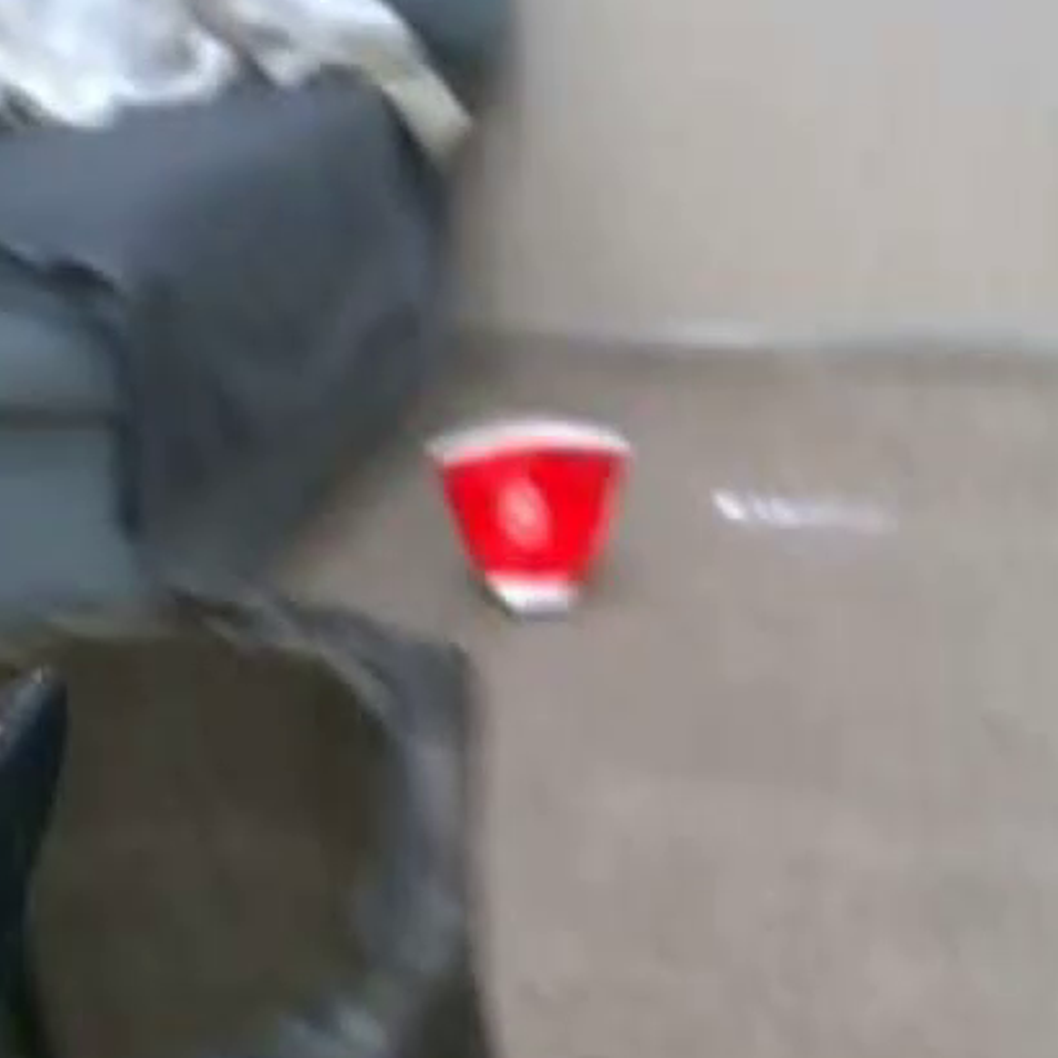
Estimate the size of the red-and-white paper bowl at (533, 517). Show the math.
True span ~ 12.6 cm
Edges: (455, 517), (612, 517)
Span in the image = 612 - 455 = 157 px
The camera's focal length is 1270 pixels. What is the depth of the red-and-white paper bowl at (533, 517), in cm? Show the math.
Depth = focal length * true span / span in the image = 1270 * 12.6 / 157 = 101.9 cm
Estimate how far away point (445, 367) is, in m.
1.498
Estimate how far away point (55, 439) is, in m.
0.916
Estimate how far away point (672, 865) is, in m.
0.758
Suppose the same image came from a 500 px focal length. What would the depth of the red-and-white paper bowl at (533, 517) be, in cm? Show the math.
Depth = focal length * true span / span in the image = 500 * 12.6 / 157 = 40.1 cm
